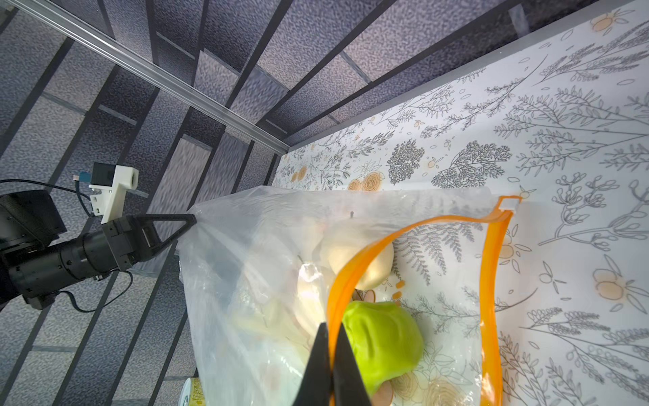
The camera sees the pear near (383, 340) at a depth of 18.2 cm.
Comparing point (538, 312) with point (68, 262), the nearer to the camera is point (538, 312).
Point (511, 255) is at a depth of 18.7 cm.
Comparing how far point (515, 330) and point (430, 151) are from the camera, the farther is point (430, 151).
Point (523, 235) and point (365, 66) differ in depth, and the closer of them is point (523, 235).
